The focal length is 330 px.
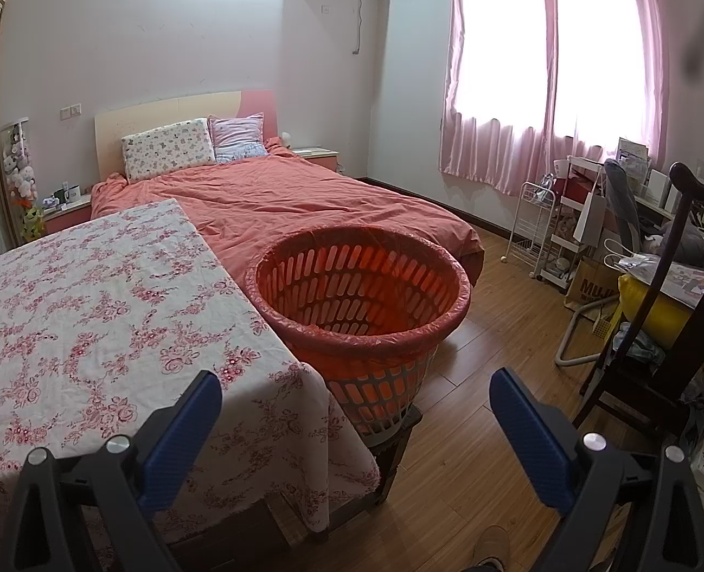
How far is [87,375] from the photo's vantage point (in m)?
0.213

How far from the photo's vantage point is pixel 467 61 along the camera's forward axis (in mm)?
2127

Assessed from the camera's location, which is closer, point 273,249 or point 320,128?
point 273,249

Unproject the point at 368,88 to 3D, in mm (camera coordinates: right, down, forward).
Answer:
(164, -2038, 3016)

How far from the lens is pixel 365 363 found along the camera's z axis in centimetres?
30.4

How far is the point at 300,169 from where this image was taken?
1.993 m

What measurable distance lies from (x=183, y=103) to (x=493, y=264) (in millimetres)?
2509

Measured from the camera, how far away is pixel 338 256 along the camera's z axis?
1.761ft

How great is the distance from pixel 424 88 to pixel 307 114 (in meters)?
1.100

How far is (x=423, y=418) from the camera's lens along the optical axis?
1.043m

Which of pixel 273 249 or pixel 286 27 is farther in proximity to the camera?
pixel 286 27

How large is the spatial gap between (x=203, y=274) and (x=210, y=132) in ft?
7.556

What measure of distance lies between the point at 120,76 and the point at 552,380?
3.219 m

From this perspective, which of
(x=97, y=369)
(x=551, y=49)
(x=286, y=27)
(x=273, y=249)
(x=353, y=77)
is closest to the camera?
(x=97, y=369)

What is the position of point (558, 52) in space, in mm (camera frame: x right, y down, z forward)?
(1376, -1570, 1496)

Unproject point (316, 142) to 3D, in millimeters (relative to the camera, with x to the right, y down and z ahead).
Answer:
(-342, -1364, 2969)

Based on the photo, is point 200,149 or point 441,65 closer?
point 200,149

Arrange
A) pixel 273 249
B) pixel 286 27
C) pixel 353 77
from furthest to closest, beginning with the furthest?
pixel 353 77 → pixel 286 27 → pixel 273 249

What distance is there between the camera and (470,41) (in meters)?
2.024

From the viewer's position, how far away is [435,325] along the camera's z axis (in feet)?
1.047

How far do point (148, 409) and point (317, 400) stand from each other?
5.28 inches

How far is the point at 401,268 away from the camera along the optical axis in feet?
1.708

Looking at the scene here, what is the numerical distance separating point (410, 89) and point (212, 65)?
1.779 m
